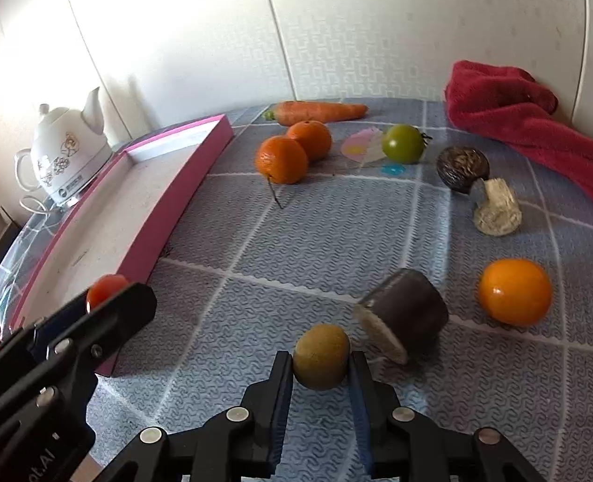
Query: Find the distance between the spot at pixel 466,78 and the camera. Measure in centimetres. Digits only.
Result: 21.0
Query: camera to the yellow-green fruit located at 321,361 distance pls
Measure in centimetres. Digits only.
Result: 10.3
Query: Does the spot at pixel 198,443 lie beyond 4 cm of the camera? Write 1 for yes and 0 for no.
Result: 1
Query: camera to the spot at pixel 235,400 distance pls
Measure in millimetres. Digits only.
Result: 124
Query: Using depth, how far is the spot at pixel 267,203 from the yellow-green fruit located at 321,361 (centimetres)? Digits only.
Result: 14.4
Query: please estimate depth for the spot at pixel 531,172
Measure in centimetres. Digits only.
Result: 18.5
